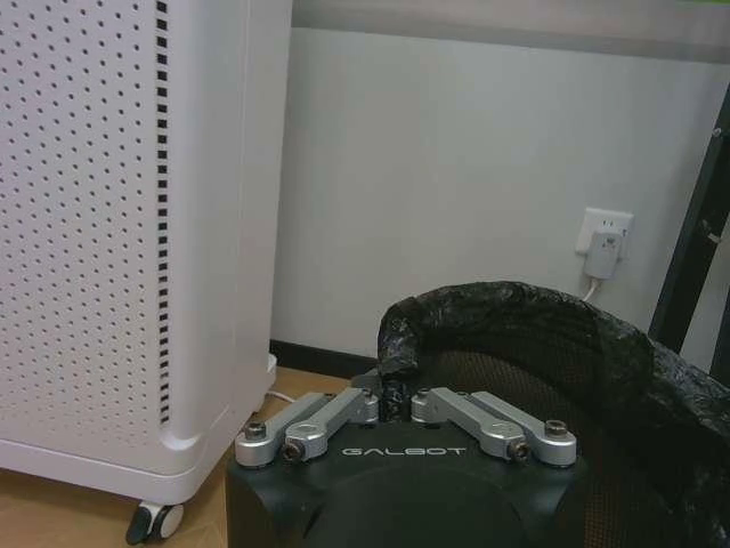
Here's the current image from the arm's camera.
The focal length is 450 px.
### How much distance separates the camera from the crinkled bag liner at (525, 314)?
(A) 12.7 cm (B) 55.7 cm (C) 26.6 cm
(C)

### How far apart are the spot at pixel (592, 340) and the crinkled bag liner at (525, 314) in real space, point to point?
(A) 7.2 cm (B) 4.3 cm (C) 2.5 cm
(B)

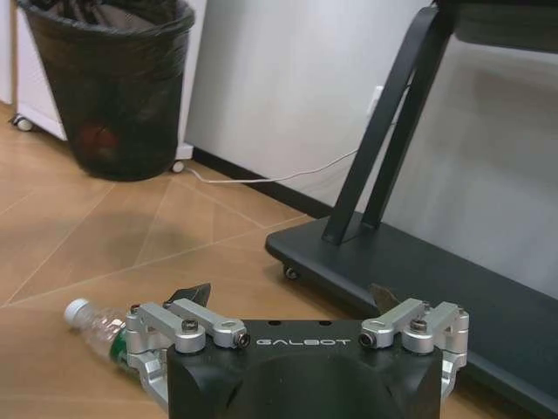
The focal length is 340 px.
### How much distance separates the camera from the spot at pixel (260, 133)?
(A) 119.2 cm (B) 54.8 cm (C) 564.4 cm (D) 259.4 cm
(A)

### How far apart are the bottle at (93, 326) and the spot at pixel (303, 154) in real space, point to point?
(A) 638.0 cm (B) 162.8 cm (C) 322.2 cm (D) 82.2 cm
(D)

